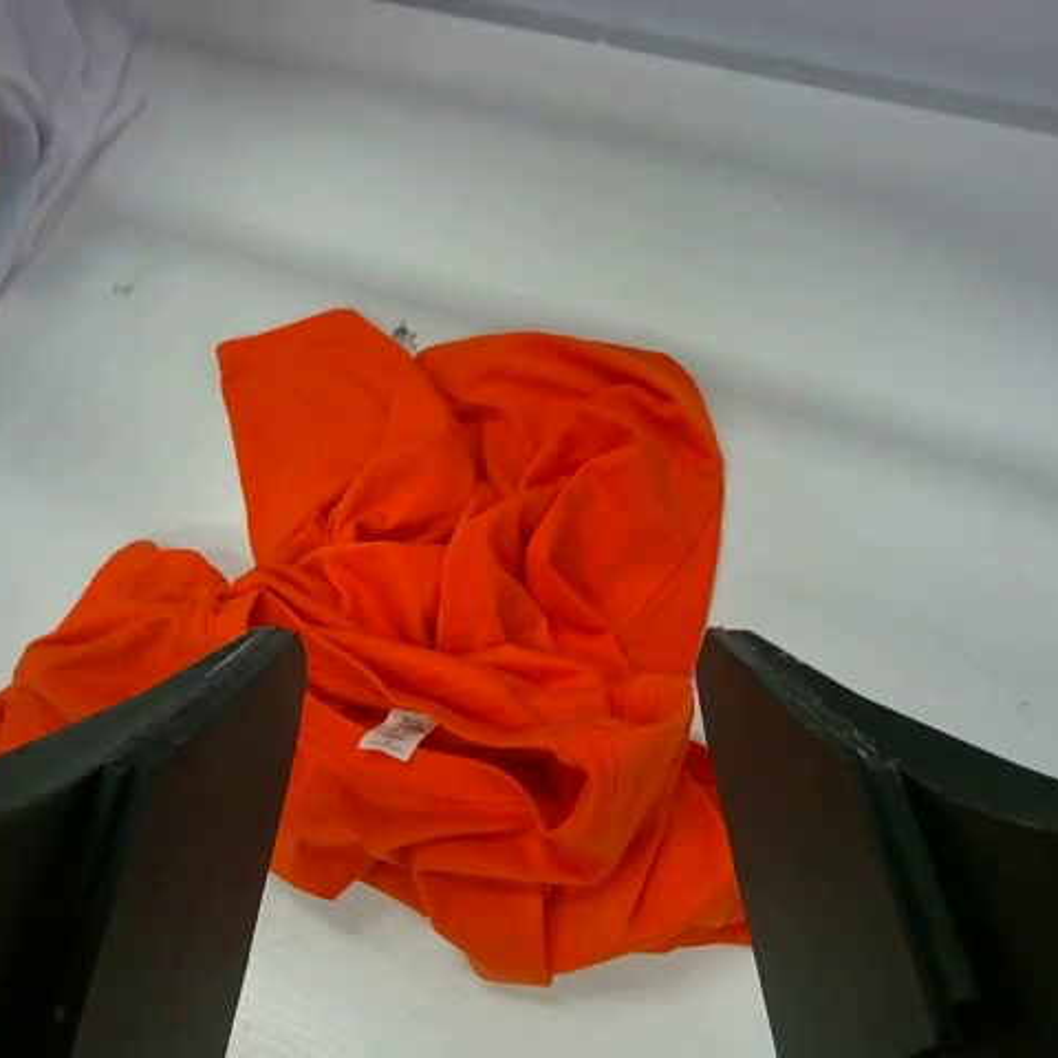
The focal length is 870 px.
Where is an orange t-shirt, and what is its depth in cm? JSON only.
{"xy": [488, 512], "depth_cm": 40.7}
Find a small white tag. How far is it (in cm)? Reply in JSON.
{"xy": [404, 728], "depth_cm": 39.4}
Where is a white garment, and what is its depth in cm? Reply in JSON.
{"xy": [27, 76], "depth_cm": 53.6}
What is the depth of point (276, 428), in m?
0.502
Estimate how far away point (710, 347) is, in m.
0.492
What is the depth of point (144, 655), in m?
0.404
